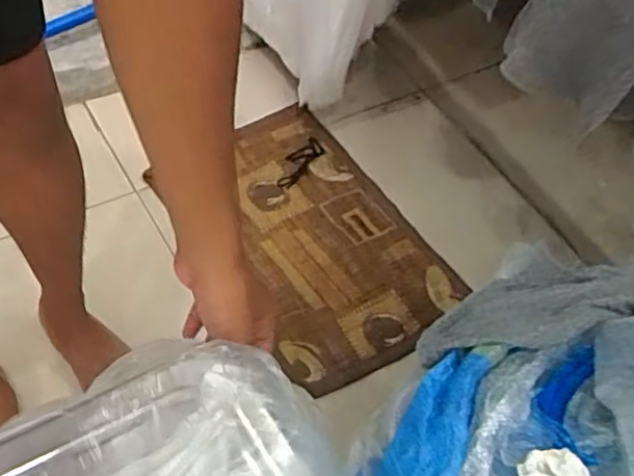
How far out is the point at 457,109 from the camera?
1.365 m

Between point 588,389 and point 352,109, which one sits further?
point 352,109

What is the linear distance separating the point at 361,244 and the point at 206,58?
29.52 inches

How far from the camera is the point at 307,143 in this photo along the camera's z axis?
1.217 meters

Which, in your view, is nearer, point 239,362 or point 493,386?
point 239,362

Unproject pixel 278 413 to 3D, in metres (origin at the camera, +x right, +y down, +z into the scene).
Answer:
(-0.026, 0.117, 0.427)

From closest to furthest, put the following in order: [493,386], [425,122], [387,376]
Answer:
[493,386] → [387,376] → [425,122]

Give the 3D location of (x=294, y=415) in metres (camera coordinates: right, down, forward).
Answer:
(-0.015, 0.120, 0.433)

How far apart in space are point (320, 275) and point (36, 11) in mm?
629

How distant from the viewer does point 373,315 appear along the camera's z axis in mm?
1012

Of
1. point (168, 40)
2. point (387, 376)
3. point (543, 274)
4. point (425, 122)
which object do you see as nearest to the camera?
point (168, 40)

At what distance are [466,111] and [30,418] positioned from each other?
1.129 metres

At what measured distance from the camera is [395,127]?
1342mm

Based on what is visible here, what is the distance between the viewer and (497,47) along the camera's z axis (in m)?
1.428

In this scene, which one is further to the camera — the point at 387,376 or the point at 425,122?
the point at 425,122

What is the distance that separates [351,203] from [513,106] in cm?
45.1

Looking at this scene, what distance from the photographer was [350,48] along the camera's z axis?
43.76 inches

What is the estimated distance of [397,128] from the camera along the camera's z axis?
134.2cm

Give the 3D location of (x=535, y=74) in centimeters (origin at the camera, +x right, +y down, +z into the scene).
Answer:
(22.9, -17.1, 79.6)

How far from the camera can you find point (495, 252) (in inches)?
45.97

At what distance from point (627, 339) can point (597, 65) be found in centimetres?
36.4

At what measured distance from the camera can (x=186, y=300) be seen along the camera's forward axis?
3.323ft

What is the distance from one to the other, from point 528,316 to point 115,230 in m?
0.718
